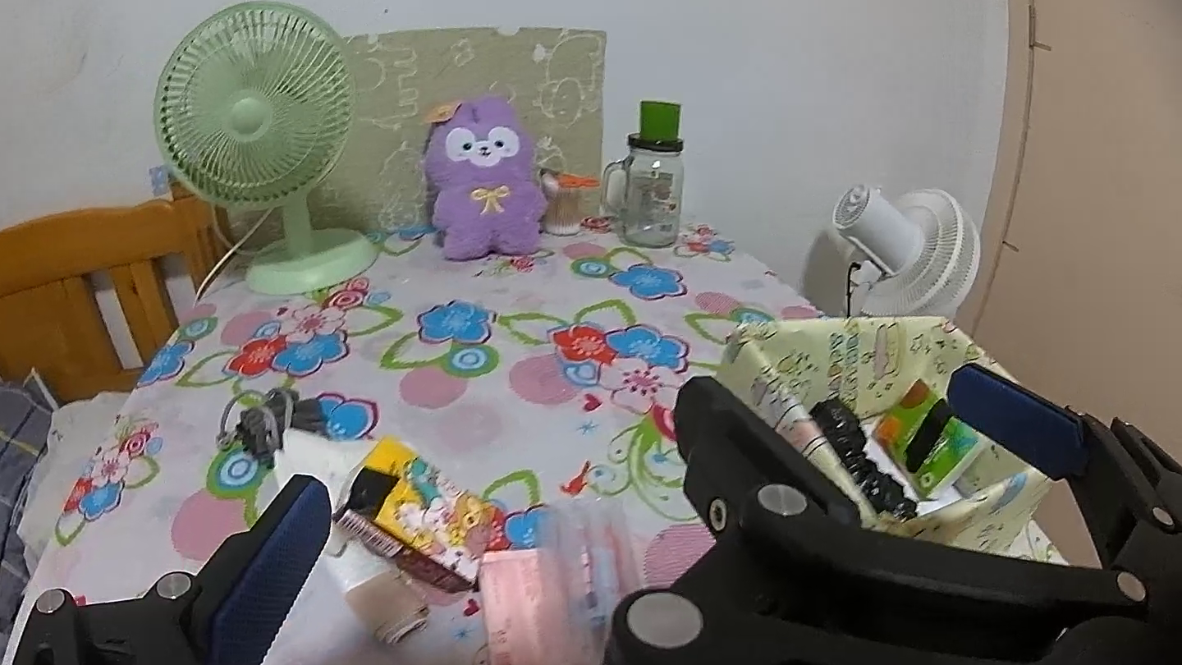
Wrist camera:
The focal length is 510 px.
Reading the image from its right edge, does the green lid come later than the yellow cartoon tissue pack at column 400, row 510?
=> No
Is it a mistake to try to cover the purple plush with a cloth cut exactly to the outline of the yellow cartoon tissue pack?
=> Yes
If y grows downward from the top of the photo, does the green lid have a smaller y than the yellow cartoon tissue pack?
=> Yes
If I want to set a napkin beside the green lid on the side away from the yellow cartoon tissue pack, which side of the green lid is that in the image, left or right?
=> Right
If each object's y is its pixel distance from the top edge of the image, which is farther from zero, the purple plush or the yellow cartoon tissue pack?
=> The yellow cartoon tissue pack
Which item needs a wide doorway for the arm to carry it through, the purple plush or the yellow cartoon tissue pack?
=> The purple plush
